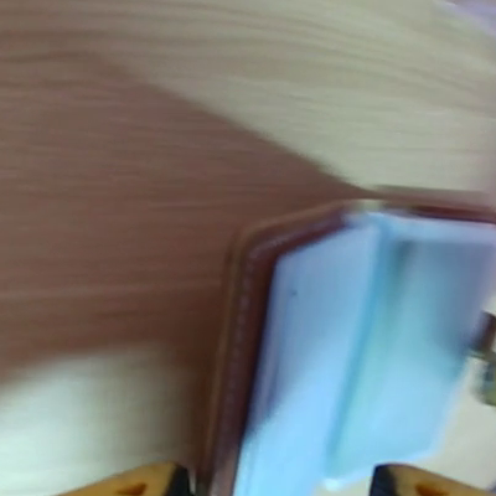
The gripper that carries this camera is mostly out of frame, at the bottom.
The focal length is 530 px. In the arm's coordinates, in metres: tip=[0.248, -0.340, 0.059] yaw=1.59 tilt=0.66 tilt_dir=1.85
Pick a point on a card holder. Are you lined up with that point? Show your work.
Card holder: at (354, 303)
Going straight down, the gripper lands at: (246, 451)
Error right in the image ~ 0.050 m
Error up in the image ~ 0.011 m
Image right, in the arm's axes = (cos(yaw), sin(yaw)) = (cos(1.59), sin(1.59)) = (-0.019, 1.000)
Image up, in the arm's axes = (-sin(yaw), cos(yaw)) = (-1.000, -0.019)
Move = error right * image right + error up * image up = 0.050 * (-0.019, 1.000) + 0.011 * (-1.000, -0.019) = (-0.012, 0.050) m
Goal = tip + move = (0.248, -0.340) + (-0.012, 0.050) = (0.236, -0.290) m
Length of the move = sqrt((-0.012)**2 + 0.050**2) = 0.051 m
Lined up (within 0.02 m)? 0.051 >= 0.02, so no
